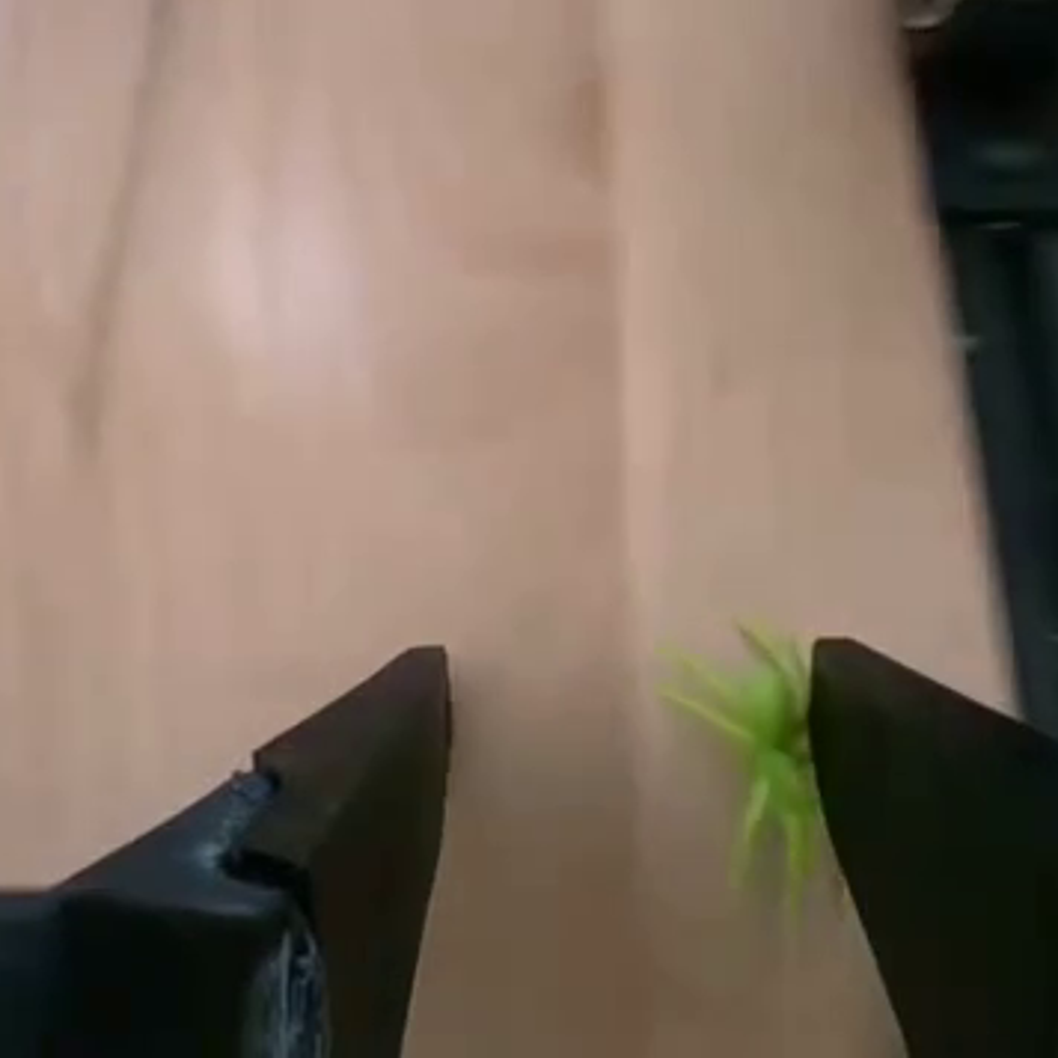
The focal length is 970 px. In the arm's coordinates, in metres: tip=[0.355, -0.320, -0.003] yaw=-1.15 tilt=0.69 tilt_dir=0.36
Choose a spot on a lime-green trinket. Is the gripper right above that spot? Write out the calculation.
Lime-green trinket: at (756, 753)
Where the gripper would land: (608, 701)
Offset right in the image: about 0.017 m
Offset up in the image: about -0.006 m
Image right, in the arm's axes = (cos(yaw), sin(yaw)) = (cos(-1.15), sin(-1.15)) = (0.408, -0.913)
Image up, in the arm's axes = (-sin(yaw), cos(yaw)) = (0.913, 0.408)
Move = offset right * image right + offset up * image up = 0.017 * (0.408, -0.913) + (-0.006) * (0.913, 0.408) = (0.001, -0.018) m
Goal = tip + move = (0.355, -0.320) + (0.001, -0.018) = (0.356, -0.338) m
Distance to move = sqrt(0.001^2 + (-0.018)^2) = 0.018 m
Lined up (within 0.02 m)? 0.018 < 0.02, so yes
